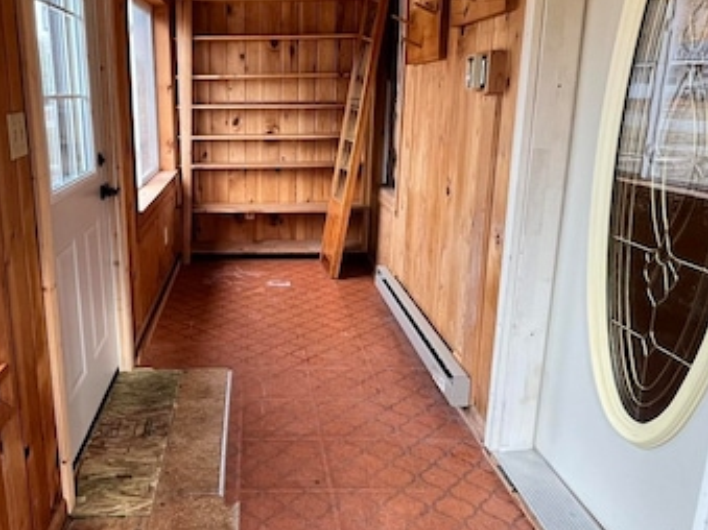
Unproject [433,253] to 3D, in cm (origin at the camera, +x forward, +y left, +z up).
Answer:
(329, -38, 7)

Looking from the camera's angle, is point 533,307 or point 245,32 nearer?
point 533,307

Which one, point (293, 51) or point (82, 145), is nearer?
point (82, 145)

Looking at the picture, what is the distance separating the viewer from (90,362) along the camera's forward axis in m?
2.29

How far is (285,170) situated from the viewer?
4.98 meters

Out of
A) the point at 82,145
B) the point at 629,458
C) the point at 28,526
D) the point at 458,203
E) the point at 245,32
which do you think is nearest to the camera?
the point at 28,526

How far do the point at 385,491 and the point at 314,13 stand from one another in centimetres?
377

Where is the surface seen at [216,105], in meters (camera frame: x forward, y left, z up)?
(4.64, 1.12, 1.28)

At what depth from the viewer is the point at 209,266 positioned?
469 cm

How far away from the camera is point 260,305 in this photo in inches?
153

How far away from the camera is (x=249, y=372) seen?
295 cm

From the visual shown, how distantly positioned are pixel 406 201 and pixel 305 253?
1348 millimetres

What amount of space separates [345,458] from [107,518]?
2.91 ft

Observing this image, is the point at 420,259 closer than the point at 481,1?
No

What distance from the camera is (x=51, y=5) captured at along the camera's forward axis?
1883 mm

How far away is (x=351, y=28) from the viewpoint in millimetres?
4770

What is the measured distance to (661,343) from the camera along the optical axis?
1750 mm

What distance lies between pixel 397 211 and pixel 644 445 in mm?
2461

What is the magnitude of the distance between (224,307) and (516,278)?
211 centimetres

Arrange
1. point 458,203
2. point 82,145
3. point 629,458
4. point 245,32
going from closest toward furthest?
point 629,458 → point 82,145 → point 458,203 → point 245,32

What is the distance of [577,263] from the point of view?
211cm

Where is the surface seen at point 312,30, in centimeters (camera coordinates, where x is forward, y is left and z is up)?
(473, 36, 187)

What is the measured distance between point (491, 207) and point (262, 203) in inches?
113
